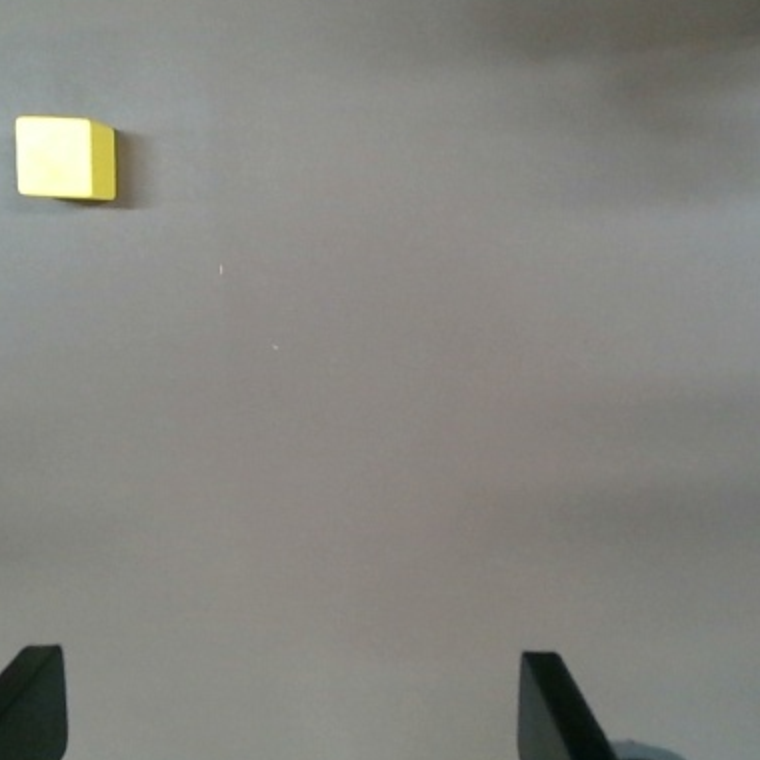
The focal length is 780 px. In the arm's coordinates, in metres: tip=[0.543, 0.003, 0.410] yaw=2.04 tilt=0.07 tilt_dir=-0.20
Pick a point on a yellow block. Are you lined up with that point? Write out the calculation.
Yellow block: pixel (63, 151)
Where the gripper would land: (354, 375)
Error right in the picture ≈ -0.184 m
Error up in the picture ≈ 0.157 m
Picture right, in the arm's axes = (cos(yaw), sin(yaw)) = (cos(2.04), sin(2.04)) = (-0.452, 0.892)
Picture up, in the arm's axes = (-sin(yaw), cos(yaw)) = (-0.892, -0.452)
Move = error right * picture right + error up * picture up = -0.184 * (-0.452, 0.892) + 0.157 * (-0.892, -0.452) = (-0.057, -0.235) m
New position = tip + move = (0.543, 0.003) + (-0.057, -0.235) = (0.486, -0.232) m
Length of the move = sqrt((-0.057)^2 + (-0.235)^2) = 0.242 m
Lined up (within 0.02 m)? 0.242 >= 0.02, so no
